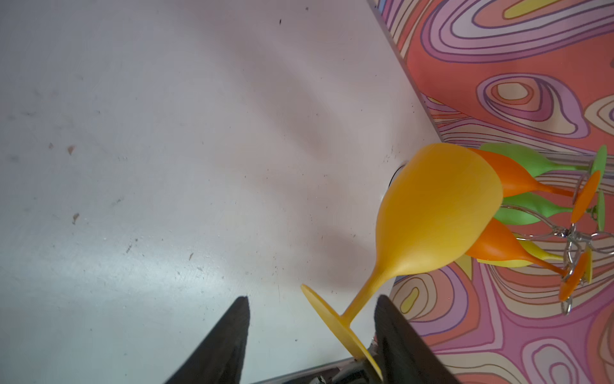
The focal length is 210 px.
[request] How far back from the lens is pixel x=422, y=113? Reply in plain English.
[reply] Pixel x=422, y=113 has a depth from the camera of 61 centimetres.
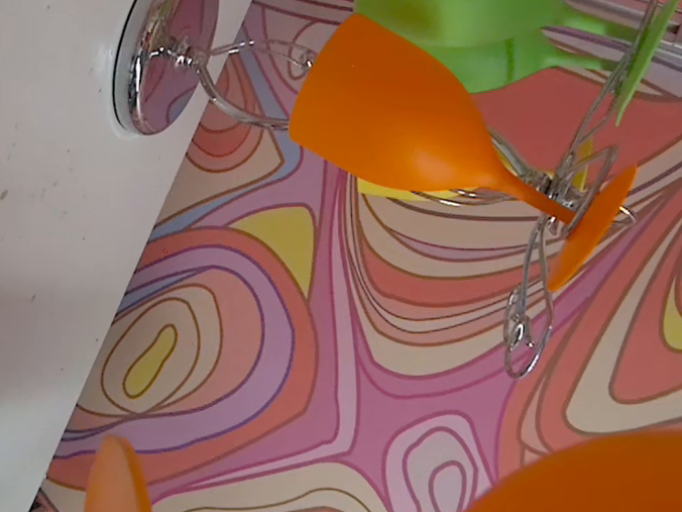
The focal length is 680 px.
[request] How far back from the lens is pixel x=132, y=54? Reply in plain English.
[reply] Pixel x=132, y=54 has a depth from the camera of 50 centimetres.
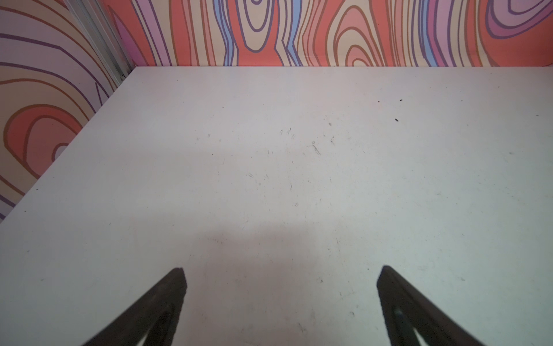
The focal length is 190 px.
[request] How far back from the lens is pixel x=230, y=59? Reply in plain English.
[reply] Pixel x=230, y=59 has a depth from the camera of 40 centimetres.
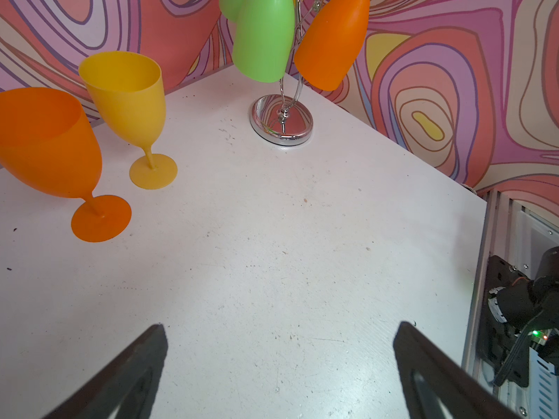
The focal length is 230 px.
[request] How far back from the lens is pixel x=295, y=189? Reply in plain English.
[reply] Pixel x=295, y=189 has a depth from the camera of 45 centimetres.
